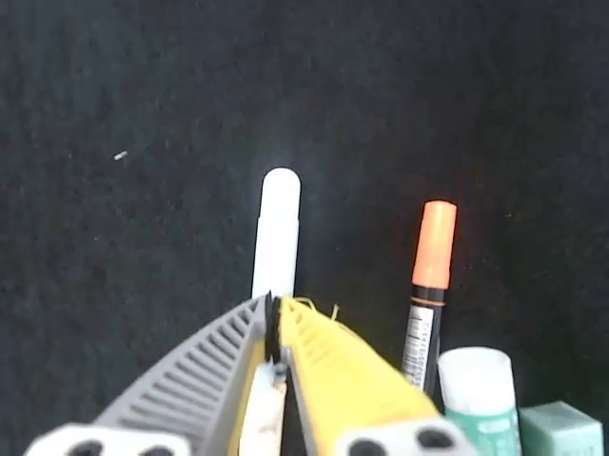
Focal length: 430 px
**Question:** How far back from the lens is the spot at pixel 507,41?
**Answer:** The spot at pixel 507,41 appears at a camera distance of 14.5 centimeters.

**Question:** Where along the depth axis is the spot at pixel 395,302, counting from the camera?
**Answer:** The camera depth at the spot at pixel 395,302 is 14.3 centimeters.

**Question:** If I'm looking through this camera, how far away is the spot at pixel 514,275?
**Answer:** Along the camera's viewing axis, the spot at pixel 514,275 is 14.4 centimeters out.

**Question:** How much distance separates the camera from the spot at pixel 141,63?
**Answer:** Measured from the camera, the spot at pixel 141,63 is 13.8 centimeters away.

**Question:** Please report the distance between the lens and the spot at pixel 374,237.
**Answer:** The distance between the lens and the spot at pixel 374,237 is 14.3 centimeters.

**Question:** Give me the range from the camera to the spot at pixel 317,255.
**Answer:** The spot at pixel 317,255 sits 14.2 centimeters from the camera.

